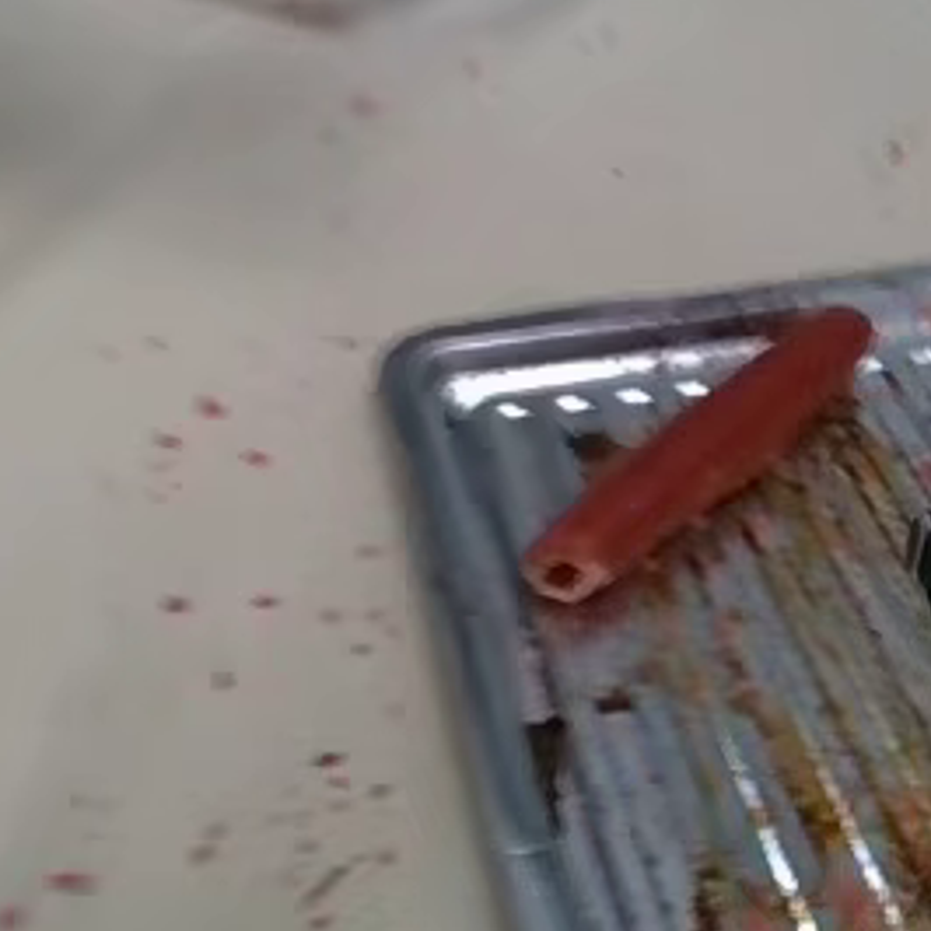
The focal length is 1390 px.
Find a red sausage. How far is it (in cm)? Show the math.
Position in the image: (705, 456)
Edge pixels: (673, 421), (730, 492)
Size in the image = sqrt((730 - 673)^2 + (492 - 421)^2) = 91 px
Physical size: about 1.6 cm
Distance from the camera = focal length * physical size / size in the image = 1390 * 1.6 / 91 = 24.4 cm
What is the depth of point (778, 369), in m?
0.263
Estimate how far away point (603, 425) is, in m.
0.271
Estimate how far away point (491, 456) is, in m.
0.265
